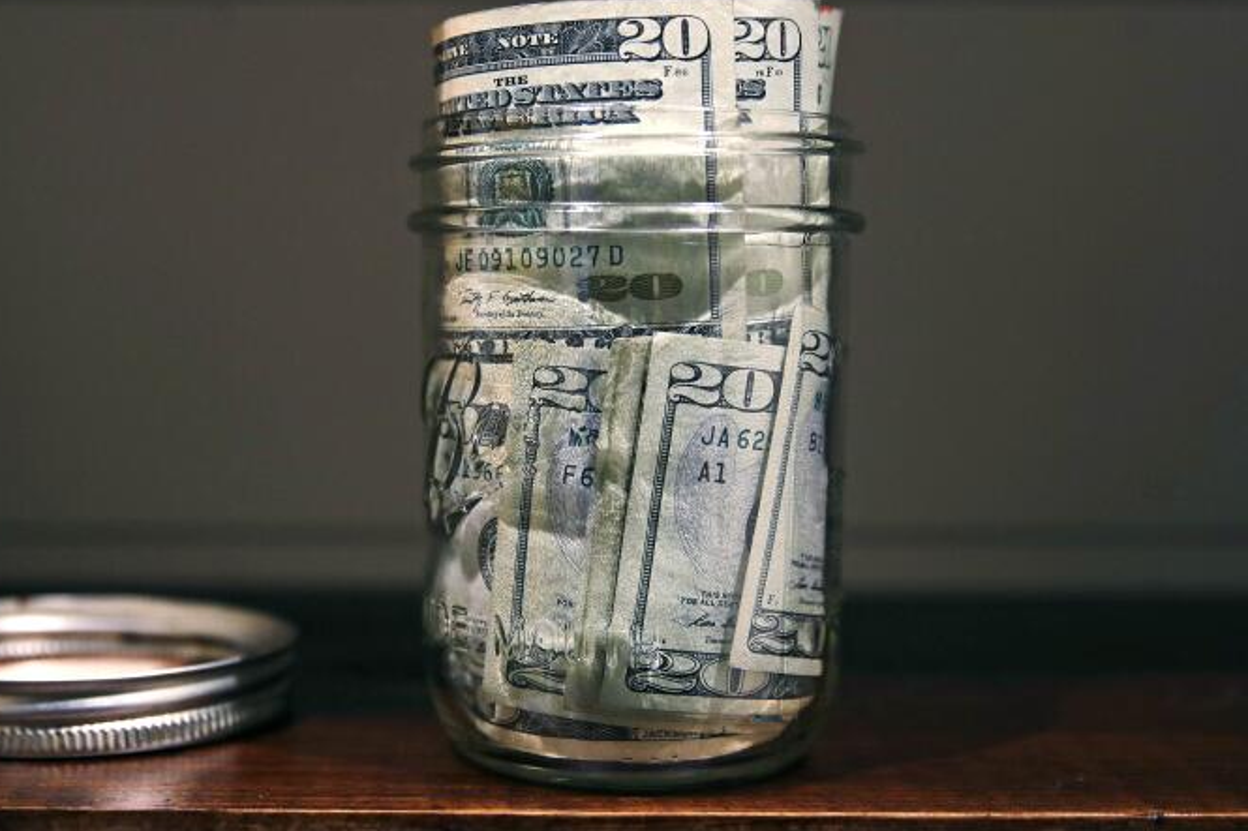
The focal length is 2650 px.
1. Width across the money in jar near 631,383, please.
75 mm
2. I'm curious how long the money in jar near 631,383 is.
146 mm
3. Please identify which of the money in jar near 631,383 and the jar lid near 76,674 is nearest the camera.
the money in jar
